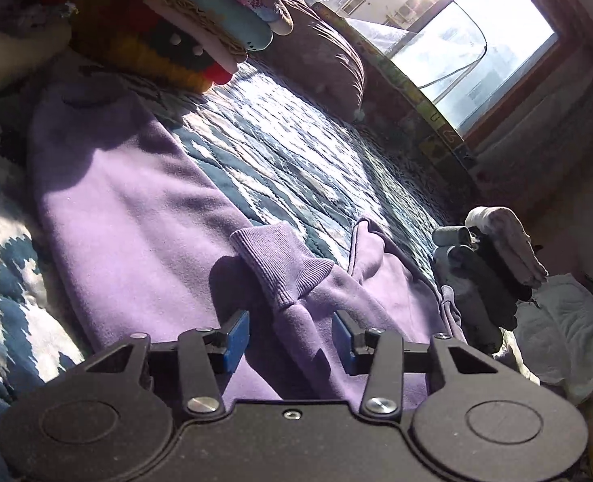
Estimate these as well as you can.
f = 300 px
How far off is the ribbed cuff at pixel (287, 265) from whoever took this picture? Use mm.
171
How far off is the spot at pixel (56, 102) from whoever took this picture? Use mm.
144
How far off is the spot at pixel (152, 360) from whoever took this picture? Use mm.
82
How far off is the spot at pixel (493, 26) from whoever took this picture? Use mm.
1220
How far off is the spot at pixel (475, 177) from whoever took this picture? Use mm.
1645
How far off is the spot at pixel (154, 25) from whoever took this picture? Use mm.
232
